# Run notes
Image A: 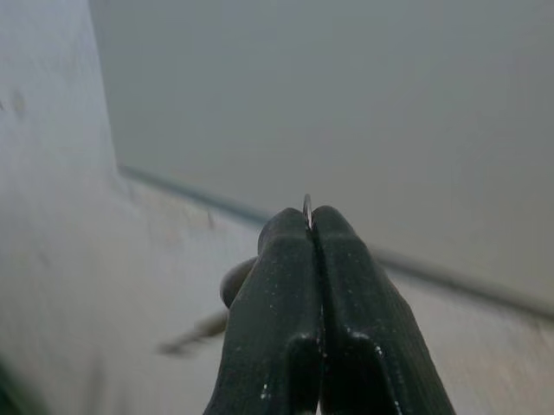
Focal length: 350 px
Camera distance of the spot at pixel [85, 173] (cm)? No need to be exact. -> About 27 cm
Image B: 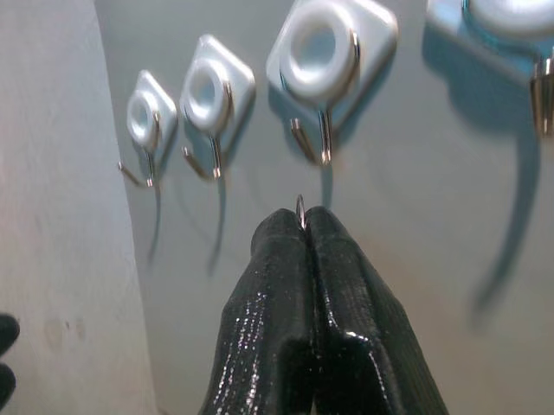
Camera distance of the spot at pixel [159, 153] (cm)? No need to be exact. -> About 22 cm
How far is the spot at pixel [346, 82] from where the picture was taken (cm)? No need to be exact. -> About 12 cm
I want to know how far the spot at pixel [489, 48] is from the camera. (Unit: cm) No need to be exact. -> About 10 cm
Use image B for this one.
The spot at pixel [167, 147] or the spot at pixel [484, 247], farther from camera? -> The spot at pixel [167, 147]
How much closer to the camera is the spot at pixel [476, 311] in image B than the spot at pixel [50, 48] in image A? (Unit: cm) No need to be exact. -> 12 cm
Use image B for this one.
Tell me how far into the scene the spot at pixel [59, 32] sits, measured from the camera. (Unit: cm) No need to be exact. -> About 32 cm
